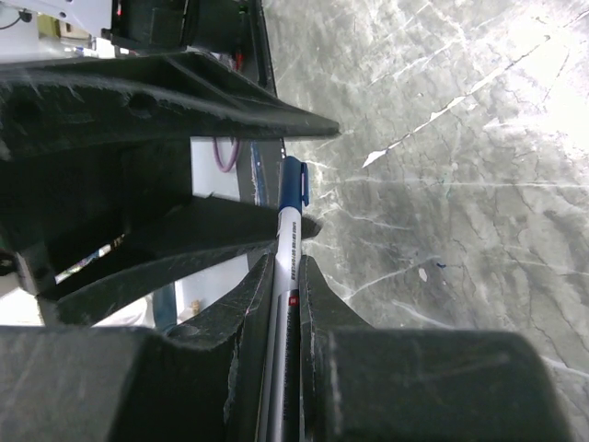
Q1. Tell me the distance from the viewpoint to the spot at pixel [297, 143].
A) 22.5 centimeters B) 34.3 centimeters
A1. B) 34.3 centimeters

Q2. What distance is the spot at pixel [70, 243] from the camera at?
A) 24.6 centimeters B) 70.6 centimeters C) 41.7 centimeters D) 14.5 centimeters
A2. D) 14.5 centimeters

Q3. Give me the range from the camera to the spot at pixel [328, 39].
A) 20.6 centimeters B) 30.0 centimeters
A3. B) 30.0 centimeters

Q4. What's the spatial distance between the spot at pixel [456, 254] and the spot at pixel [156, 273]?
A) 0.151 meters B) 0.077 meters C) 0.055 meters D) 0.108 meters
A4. A) 0.151 meters

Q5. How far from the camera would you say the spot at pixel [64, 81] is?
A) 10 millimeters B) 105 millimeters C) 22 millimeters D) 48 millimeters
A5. B) 105 millimeters

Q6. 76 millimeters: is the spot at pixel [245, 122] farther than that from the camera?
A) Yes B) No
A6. A) Yes

